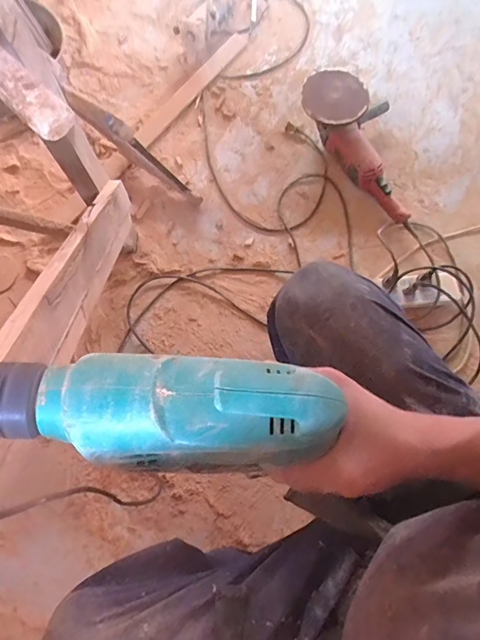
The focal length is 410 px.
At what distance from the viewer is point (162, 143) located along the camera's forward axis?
117.1cm

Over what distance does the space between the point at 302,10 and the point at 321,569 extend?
149.2 cm

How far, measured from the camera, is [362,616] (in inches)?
13.14

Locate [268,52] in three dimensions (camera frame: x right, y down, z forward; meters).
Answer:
(0.084, -0.795, 1.229)

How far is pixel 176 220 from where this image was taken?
1098 mm

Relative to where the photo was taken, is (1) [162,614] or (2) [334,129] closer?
(1) [162,614]

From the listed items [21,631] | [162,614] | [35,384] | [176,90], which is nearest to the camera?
[35,384]

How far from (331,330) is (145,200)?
85.1 cm

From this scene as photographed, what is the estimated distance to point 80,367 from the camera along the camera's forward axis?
0.22 metres

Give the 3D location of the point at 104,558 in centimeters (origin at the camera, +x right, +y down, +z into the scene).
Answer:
(-27.2, 48.0, 83.3)

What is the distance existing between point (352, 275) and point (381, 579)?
0.908 feet

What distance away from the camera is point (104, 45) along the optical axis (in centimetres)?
127.4

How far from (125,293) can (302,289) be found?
2.306ft

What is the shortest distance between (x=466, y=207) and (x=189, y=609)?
1.12 m

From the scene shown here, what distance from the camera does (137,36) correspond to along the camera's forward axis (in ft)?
4.18

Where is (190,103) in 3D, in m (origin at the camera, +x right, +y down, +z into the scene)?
(-0.143, -0.629, 1.201)

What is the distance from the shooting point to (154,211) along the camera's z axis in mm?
1106

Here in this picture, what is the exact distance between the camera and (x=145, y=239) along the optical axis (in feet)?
3.54

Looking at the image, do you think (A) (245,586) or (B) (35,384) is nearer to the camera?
(B) (35,384)

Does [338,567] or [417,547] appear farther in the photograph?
[338,567]

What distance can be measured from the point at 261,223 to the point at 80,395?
961 mm

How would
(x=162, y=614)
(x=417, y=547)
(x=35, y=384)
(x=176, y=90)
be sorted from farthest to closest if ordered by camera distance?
(x=176, y=90), (x=162, y=614), (x=417, y=547), (x=35, y=384)

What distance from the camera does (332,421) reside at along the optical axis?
0.746 feet
